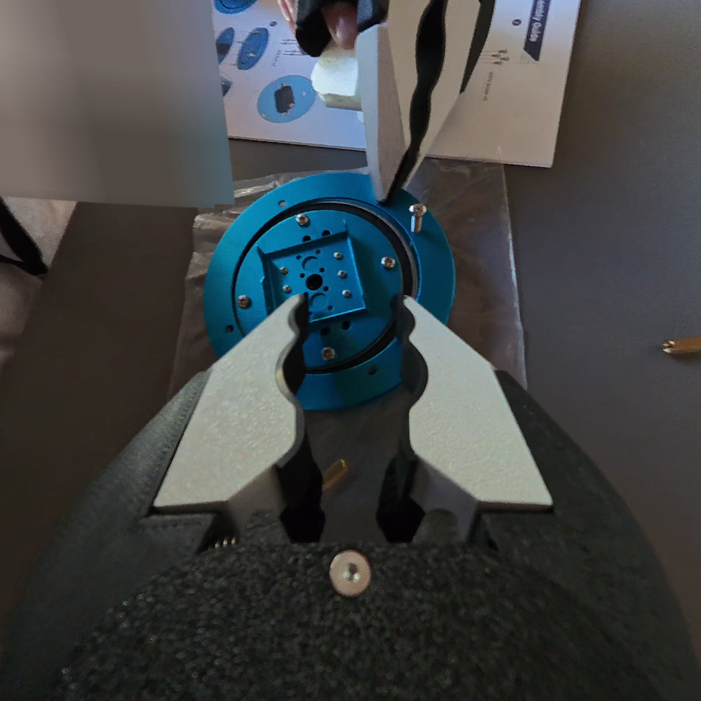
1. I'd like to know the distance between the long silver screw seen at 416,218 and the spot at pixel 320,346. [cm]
about 7.2 centimetres
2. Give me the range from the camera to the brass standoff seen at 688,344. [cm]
about 14.0 centimetres
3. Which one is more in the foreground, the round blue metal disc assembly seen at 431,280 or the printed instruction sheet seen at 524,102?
the round blue metal disc assembly
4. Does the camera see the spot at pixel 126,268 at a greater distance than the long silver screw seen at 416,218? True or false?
true
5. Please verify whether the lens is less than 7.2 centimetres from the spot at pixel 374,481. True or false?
false
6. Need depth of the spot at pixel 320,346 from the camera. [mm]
about 154 millimetres
